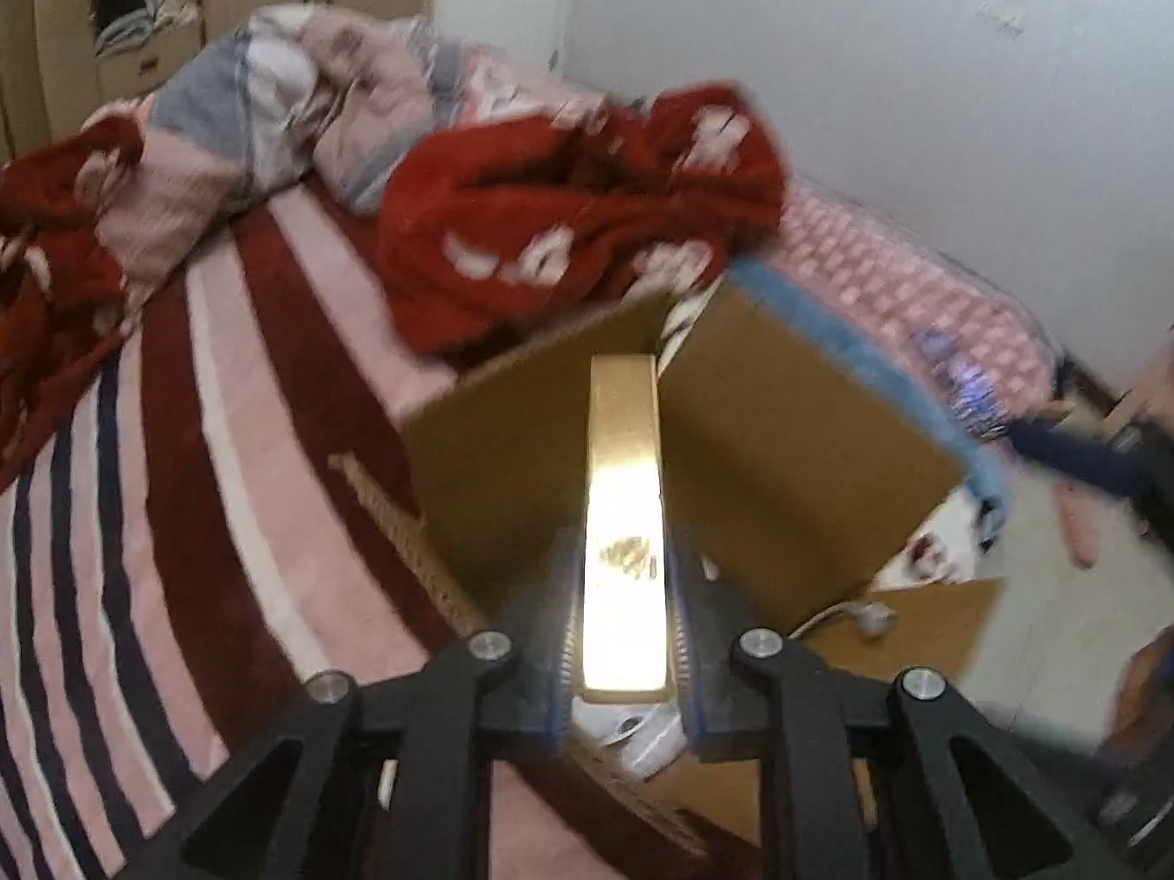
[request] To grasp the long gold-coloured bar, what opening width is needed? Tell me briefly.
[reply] 0.7 in
